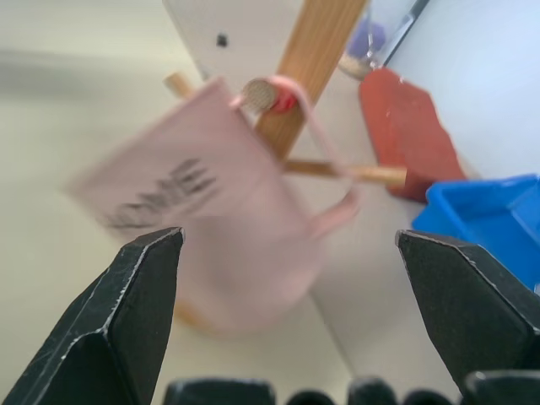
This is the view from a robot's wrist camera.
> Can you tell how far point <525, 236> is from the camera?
0.45 m.
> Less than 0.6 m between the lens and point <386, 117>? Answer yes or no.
Yes.
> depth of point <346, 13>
0.13 m.
